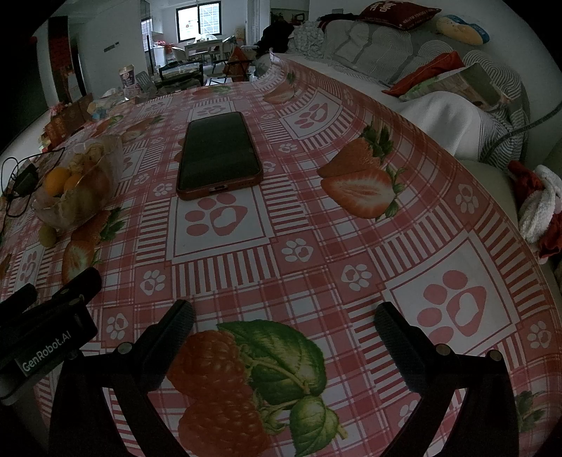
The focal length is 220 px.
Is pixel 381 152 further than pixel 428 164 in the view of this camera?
Yes

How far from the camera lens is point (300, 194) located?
0.165 m

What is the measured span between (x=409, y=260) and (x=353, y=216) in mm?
51

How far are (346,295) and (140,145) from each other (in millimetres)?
299

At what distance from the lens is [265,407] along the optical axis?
0.266ft

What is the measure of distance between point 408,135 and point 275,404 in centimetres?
17.9

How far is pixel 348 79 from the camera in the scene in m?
0.829

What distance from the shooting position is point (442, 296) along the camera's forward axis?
101mm

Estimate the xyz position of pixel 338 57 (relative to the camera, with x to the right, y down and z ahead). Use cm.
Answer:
(48.3, -158.2, 133.8)

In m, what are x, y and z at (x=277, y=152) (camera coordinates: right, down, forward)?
(-0.005, -0.086, 0.201)

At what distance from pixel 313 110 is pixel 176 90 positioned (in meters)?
0.585

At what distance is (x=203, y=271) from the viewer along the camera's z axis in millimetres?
125

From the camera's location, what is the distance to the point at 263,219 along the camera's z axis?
15.0 centimetres

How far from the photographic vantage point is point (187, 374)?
88 mm

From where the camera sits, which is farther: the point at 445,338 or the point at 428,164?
the point at 428,164

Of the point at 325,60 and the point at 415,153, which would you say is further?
the point at 325,60

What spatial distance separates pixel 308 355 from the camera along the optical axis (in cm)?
9.8

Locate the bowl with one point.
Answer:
[75, 207]
